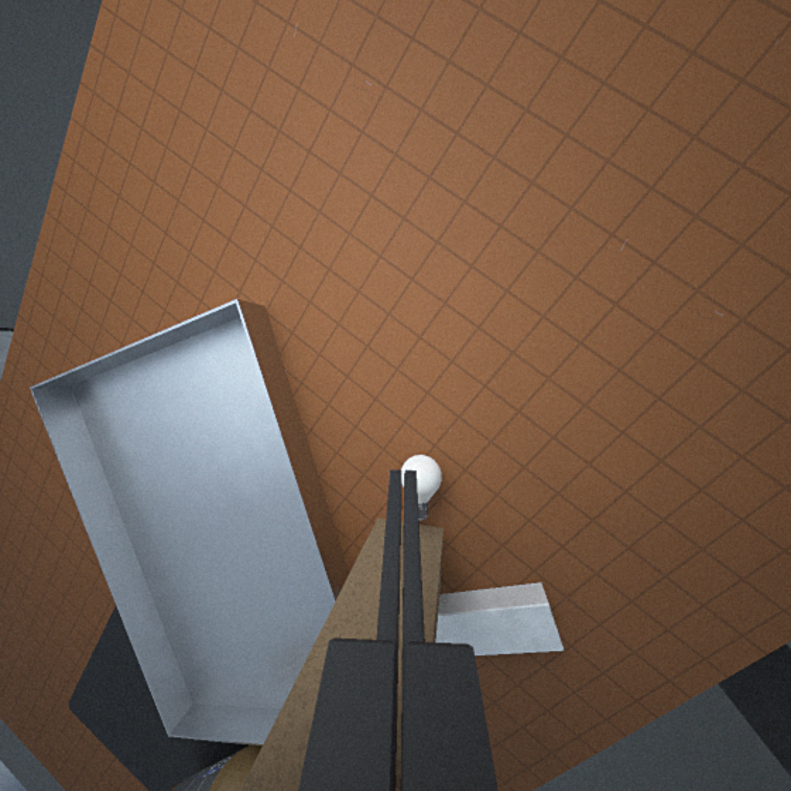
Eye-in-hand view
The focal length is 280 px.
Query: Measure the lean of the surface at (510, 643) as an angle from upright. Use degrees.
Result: 90
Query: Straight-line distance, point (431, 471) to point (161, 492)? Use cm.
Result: 24
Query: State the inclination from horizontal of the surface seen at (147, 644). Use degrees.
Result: 90
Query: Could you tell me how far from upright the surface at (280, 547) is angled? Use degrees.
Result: 90
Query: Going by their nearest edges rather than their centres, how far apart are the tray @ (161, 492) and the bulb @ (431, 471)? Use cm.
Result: 6
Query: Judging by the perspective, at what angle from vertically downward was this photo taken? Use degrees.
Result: 16
